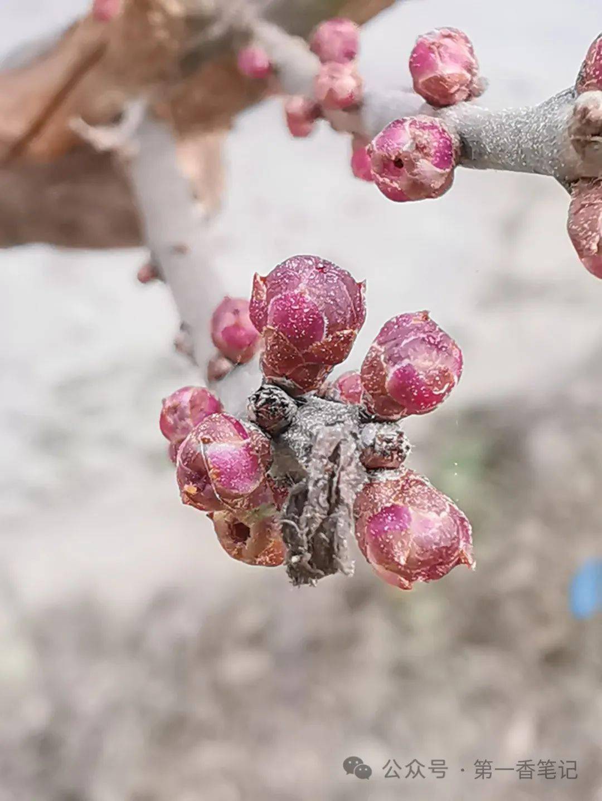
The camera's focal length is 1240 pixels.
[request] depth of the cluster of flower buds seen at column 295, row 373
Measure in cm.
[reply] That's 5.7 cm.
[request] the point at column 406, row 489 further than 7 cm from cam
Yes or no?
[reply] No.
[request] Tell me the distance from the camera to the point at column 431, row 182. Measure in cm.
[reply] 5.8 cm.
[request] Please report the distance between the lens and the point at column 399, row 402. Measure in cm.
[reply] 5.3 cm, roughly.
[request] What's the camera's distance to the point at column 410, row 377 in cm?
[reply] It's about 5.2 cm away.
